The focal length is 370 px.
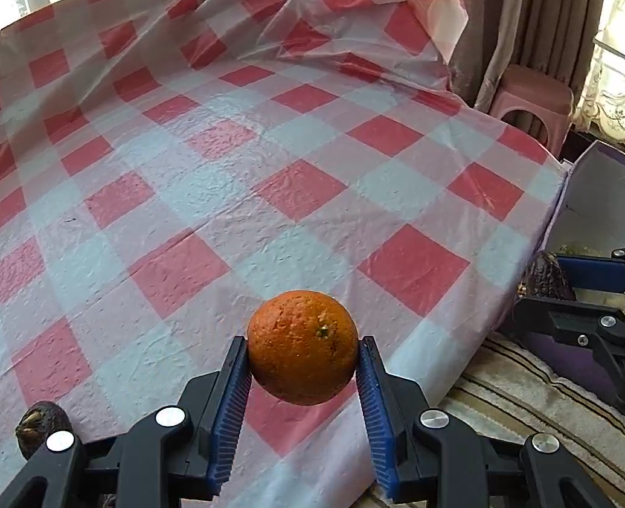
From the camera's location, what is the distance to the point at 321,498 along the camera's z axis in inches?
5.92

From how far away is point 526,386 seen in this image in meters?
0.186

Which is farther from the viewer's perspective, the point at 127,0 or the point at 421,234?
the point at 127,0

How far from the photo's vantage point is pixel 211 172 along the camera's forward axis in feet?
1.009

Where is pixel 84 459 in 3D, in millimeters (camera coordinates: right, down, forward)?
(-49, 45, 60)

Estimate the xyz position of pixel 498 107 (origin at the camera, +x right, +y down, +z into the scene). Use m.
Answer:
(0.629, -0.495, 1.075)

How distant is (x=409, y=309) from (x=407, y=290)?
0.014 meters

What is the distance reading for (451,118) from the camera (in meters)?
0.363

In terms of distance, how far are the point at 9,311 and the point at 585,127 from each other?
6.820ft

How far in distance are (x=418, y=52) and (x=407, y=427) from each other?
1.351ft

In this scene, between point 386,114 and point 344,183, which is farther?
point 386,114

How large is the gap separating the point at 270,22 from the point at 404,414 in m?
0.520

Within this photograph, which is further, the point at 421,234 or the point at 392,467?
the point at 421,234

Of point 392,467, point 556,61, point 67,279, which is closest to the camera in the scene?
point 392,467

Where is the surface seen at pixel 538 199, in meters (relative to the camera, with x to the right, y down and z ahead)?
(0.199, -0.048, 0.281)

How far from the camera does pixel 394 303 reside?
8.71 inches

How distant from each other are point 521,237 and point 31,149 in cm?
54.8

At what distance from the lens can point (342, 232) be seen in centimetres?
25.9

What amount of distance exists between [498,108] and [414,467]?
4.255 feet

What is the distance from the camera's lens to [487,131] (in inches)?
13.68

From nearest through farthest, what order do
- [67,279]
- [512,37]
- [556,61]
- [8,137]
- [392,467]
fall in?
[392,467] < [67,279] < [8,137] < [512,37] < [556,61]

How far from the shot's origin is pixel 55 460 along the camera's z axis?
0.178 feet

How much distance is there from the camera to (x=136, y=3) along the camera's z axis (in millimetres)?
429
